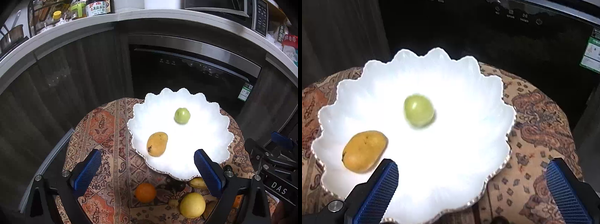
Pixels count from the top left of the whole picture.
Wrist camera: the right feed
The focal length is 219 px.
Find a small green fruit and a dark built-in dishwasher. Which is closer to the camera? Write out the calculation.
Small green fruit: pixel (417, 110), depth ≈ 30.3 cm
Dark built-in dishwasher: pixel (503, 23), depth ≈ 40.8 cm
Compare the depths: 30.3 < 40.8
Closer: small green fruit
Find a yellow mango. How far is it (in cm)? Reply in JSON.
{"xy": [364, 151], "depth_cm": 26.8}
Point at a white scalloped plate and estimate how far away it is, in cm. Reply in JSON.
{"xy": [468, 169], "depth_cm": 28.3}
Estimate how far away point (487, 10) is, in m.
0.405
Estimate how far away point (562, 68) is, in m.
0.406
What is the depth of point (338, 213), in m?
0.063
